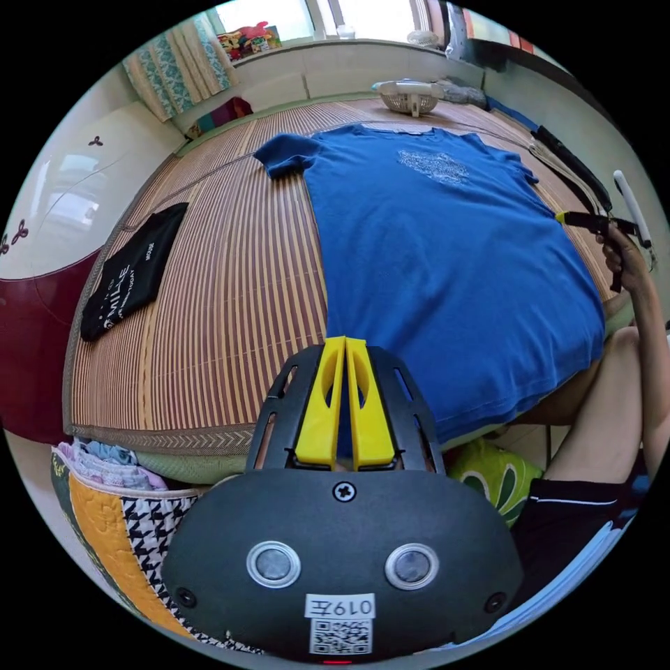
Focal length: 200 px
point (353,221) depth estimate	282 mm.
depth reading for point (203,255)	331 mm.
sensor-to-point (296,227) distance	306 mm.
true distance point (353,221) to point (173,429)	452 mm.
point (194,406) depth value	245 mm.
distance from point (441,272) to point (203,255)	442 mm.
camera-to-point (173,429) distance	236 mm.
